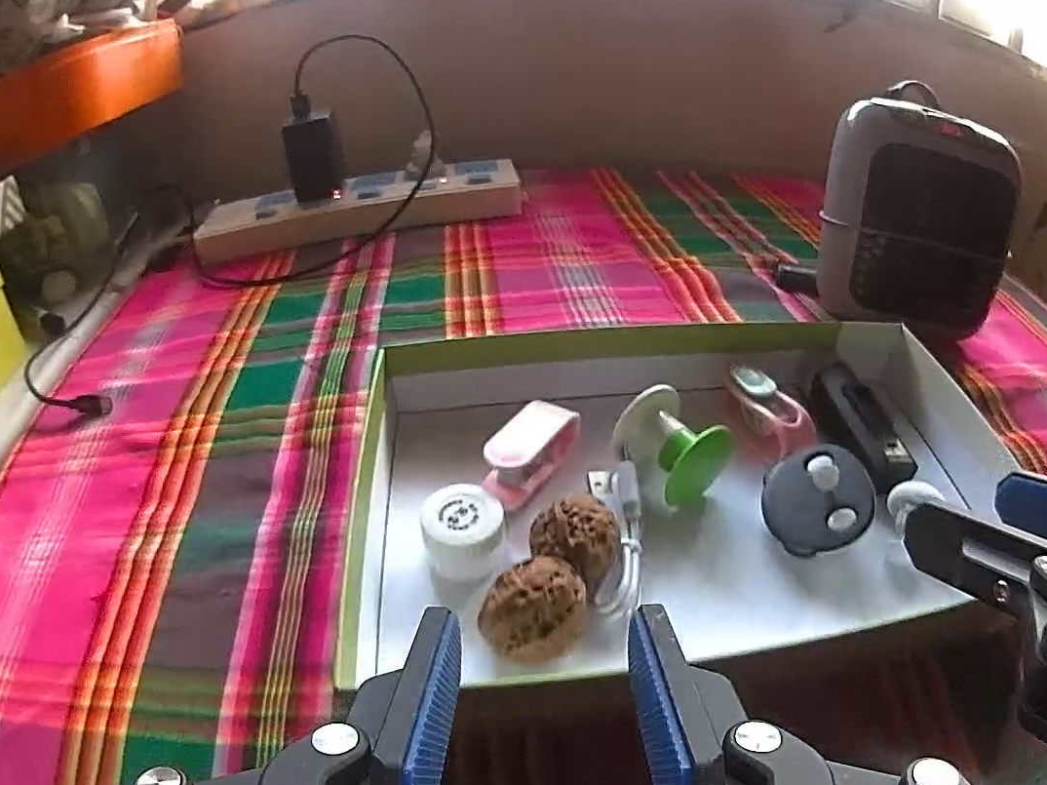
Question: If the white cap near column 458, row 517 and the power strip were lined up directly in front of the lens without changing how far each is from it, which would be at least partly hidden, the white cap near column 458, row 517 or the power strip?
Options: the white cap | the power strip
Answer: the power strip

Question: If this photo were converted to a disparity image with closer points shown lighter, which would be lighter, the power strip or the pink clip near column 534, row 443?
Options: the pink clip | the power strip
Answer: the pink clip

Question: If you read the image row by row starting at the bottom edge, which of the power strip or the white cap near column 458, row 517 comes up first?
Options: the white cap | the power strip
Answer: the white cap

